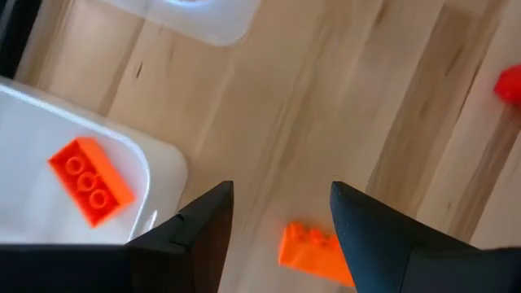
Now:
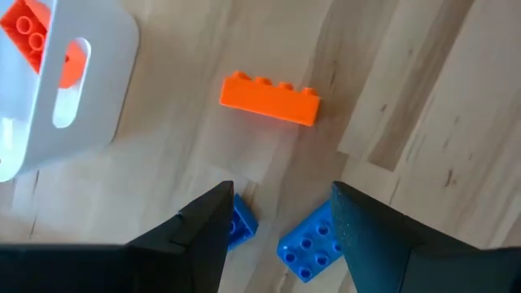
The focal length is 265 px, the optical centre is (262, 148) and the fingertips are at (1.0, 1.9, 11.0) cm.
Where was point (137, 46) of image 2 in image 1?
[187, 181]
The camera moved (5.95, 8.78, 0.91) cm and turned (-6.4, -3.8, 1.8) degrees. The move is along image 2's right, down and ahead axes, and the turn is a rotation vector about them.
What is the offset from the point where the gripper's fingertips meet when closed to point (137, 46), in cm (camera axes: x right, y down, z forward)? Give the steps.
Match in image 1: (187, 181)
Lens distortion: small
With the camera's turn undone = (187, 181) rotated by (6.4, 3.8, -1.8) degrees = (207, 153)
Parallax in y = 153 - 46 = 107 px
Pixels from centre = 153 - 148 = 5 px
Depth = (focal length * move down - pixels from centre * move ahead) / parallax = (265 * 8.78 - 5 * 0.91) / 107 = (2326.7 - 4.55) / 107 = 2322.15 / 107 = 21.7 cm
Right of the camera ~ -10.4 cm
Down from the camera ~ -8.5 cm
From the fingertips = (right, down, depth) - fingertips = (-10.4, -8.5, 21.7) - (1.0, 1.9, 11.0) = (-11.4, -10.4, 10.7) cm
If I closed now, would that point be between the fingertips? no
